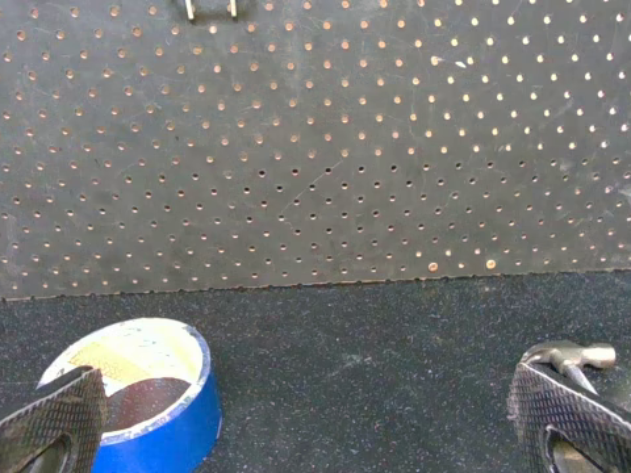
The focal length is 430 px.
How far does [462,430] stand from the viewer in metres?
0.252

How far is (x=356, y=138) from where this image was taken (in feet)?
1.040

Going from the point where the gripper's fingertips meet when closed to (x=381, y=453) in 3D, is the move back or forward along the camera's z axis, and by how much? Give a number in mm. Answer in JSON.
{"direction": "forward", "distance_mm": 141}

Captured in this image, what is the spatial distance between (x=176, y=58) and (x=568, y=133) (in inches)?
11.28

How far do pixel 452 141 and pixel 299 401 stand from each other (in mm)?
213

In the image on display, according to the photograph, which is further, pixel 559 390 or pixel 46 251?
pixel 46 251

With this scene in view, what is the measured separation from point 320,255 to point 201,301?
10.7 centimetres

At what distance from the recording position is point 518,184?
335mm

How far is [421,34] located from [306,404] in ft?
0.830

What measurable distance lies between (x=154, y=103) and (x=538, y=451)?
11.97 inches

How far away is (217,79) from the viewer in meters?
0.298

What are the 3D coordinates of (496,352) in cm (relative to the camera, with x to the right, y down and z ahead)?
(12.7, 8.2, 30.2)

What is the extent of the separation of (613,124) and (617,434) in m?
0.323

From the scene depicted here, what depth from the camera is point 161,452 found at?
21.6cm

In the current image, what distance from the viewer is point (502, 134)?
31.8cm

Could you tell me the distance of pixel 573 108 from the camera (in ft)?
1.025

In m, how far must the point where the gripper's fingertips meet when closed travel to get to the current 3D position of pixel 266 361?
0.213

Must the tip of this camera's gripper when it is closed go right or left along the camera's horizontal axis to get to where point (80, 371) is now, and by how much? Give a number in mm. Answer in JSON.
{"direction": "left", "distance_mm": 49}

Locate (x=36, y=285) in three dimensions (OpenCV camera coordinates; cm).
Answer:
(-24.3, 4.3, 36.9)

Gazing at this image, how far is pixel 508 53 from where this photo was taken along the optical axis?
0.967 ft

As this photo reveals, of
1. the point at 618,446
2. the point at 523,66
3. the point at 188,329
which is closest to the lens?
the point at 618,446

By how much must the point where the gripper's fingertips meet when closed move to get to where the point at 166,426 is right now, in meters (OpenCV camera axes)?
(-0.075, 0.065, 0.117)

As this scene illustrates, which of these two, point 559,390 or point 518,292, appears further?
point 518,292

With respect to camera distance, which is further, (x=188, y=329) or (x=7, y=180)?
(x=7, y=180)

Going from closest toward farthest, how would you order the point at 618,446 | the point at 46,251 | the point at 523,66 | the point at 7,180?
1. the point at 618,446
2. the point at 523,66
3. the point at 7,180
4. the point at 46,251

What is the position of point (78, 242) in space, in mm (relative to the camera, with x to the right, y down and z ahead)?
(-197, 5, 353)

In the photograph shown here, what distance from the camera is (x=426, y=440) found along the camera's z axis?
24.7 centimetres
